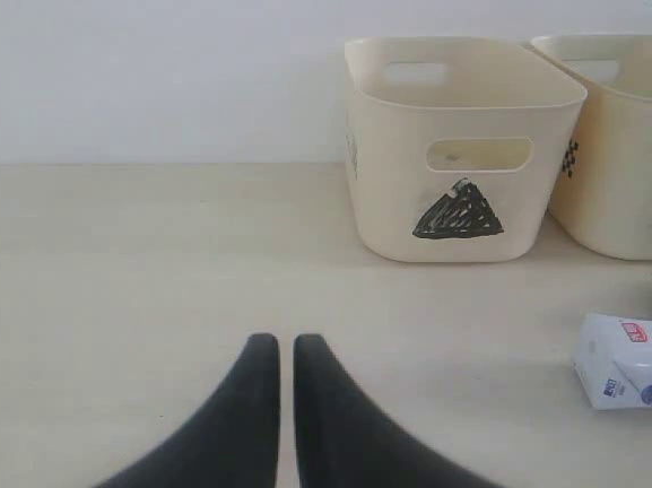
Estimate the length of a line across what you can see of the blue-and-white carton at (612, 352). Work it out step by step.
True size ≈ 5.5 cm
Endpoints: (612, 316), (612, 409)
Apparent size = 409 - 316 = 93 px
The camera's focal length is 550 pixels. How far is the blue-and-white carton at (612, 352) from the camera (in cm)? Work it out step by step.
Distance from the camera = focal length × true size / apparent size = 550 × 5.5 / 93 = 32.5 cm
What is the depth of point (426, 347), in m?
0.379
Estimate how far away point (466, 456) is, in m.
0.305
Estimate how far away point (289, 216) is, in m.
0.541
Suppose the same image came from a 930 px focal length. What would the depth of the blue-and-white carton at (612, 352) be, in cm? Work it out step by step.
Distance from the camera = focal length × true size / apparent size = 930 × 5.5 / 93 = 55.0 cm
